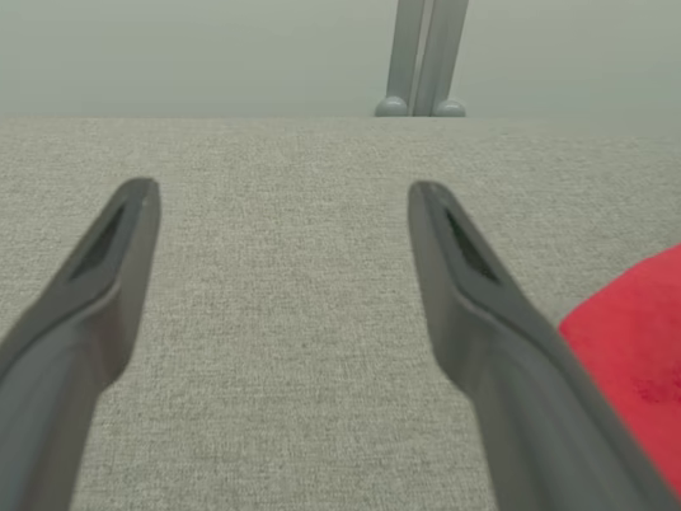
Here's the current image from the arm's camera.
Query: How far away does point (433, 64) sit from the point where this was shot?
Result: 28.9 in or so.
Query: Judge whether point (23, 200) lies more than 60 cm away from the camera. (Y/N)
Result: N.
